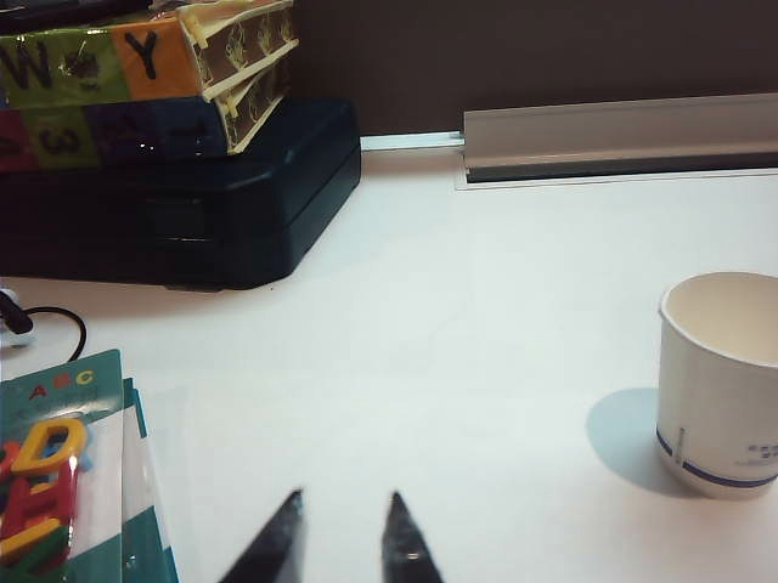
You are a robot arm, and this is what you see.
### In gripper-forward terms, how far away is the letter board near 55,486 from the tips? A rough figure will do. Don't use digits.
ten centimetres

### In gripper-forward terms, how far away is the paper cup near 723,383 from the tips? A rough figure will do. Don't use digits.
eleven centimetres

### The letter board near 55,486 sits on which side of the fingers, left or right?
left

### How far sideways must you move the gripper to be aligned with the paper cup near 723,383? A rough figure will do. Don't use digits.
right: thirteen centimetres

